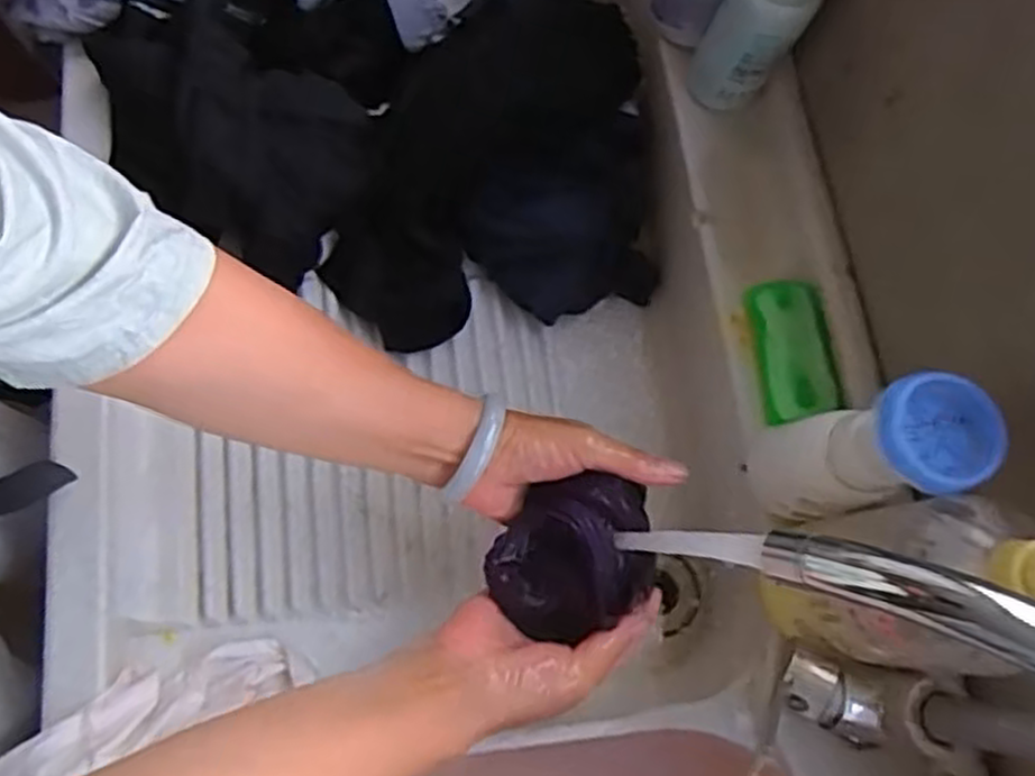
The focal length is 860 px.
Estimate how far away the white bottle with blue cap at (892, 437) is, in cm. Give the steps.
Opposite edges: (746, 467), (1005, 424)
Physical size ≈ 15.8 cm
Size in pixels = √((1005 - 746)² + (467 - 424)²) = 263 px
Depth = focal length × physical size / size in pixels = 860 × 15.8 / 263 = 51.7 cm
